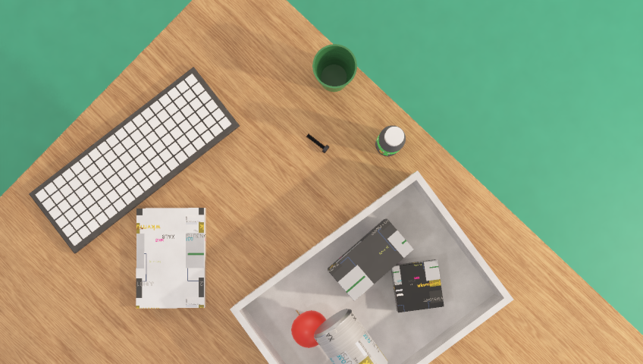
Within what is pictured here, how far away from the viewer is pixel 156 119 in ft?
4.21

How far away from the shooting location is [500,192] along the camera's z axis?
1.94 metres

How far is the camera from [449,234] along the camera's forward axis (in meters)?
1.29

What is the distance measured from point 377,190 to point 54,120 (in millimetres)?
1049

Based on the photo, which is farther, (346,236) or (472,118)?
(472,118)

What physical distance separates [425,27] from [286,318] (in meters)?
1.00

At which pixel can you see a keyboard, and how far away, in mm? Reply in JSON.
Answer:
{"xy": [134, 160], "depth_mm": 1284}

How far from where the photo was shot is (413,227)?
1.29m

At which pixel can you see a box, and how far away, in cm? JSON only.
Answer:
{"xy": [370, 259], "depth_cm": 121.7}

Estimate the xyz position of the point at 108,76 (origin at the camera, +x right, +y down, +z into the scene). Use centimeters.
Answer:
(-56.1, -27.6, 196.1)

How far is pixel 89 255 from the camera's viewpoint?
1289mm

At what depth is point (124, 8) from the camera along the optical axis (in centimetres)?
197.1

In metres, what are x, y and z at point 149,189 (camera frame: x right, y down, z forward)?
(-0.295, 0.014, 1.281)

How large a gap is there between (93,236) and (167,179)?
159 millimetres

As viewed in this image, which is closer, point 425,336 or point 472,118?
point 425,336

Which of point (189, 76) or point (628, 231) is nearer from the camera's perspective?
point (189, 76)

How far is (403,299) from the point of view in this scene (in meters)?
1.25

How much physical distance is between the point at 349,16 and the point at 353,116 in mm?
742

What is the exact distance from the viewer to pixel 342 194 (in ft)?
4.25
